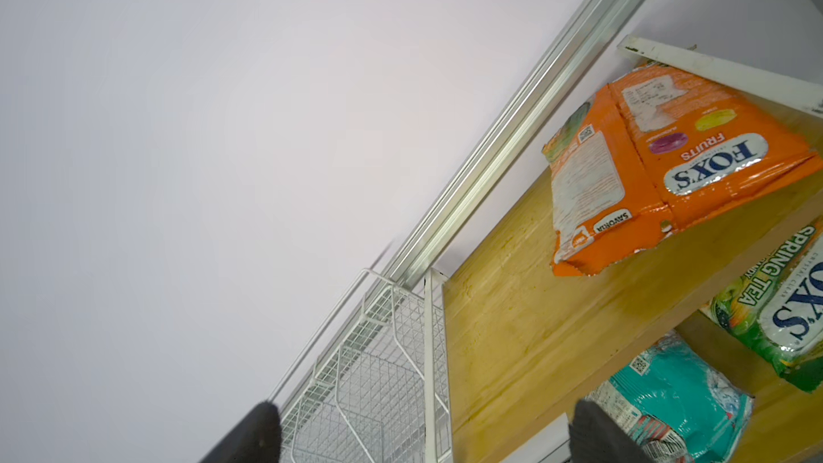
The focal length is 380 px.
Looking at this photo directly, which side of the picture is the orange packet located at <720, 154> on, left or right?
right

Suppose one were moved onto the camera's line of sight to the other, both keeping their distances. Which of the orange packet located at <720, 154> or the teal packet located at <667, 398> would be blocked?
the teal packet

